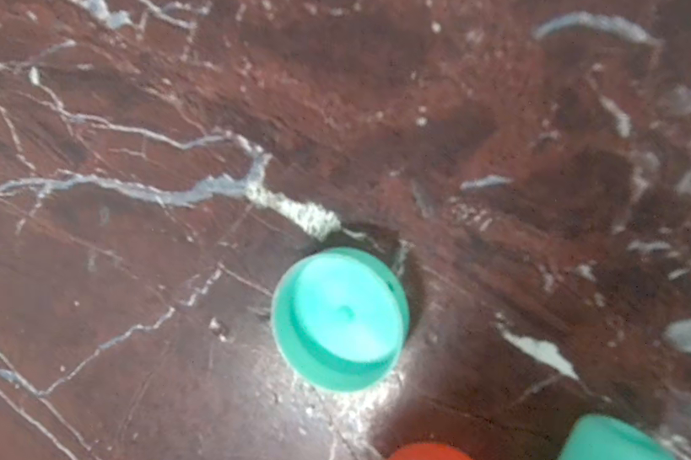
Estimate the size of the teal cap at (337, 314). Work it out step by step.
True span ≈ 2.7 cm
Endpoints: (309, 257), (373, 384)
Span in pixels = √((373 − 309)² + (384 − 257)²) = 142 px
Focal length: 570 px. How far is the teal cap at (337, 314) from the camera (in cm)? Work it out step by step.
Depth = focal length × true span / span in pixels = 570 × 2.7 / 142 = 10.8 cm
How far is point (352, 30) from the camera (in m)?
0.10
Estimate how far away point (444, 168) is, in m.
0.10
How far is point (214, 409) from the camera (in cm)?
13.4
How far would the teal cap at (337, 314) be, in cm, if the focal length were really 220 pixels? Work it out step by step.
Depth = focal length × true span / span in pixels = 220 × 2.7 / 142 = 4.2 cm
